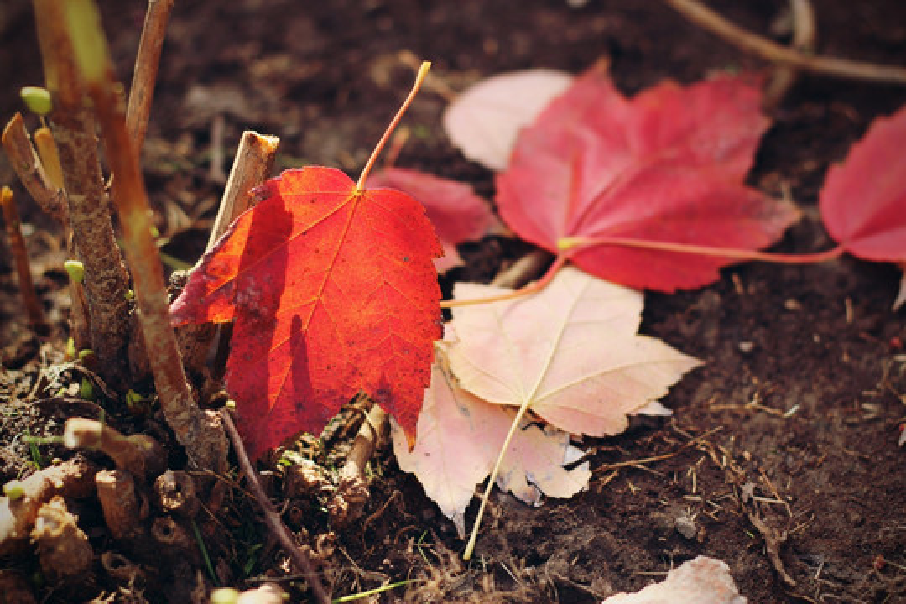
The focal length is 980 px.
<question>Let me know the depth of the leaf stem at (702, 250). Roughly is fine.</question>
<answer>27 cm</answer>
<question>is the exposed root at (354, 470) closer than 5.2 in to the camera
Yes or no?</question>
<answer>No</answer>
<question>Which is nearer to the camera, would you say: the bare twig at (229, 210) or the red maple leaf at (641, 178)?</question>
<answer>The bare twig</answer>
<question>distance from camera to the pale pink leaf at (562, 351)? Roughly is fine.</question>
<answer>25 cm</answer>
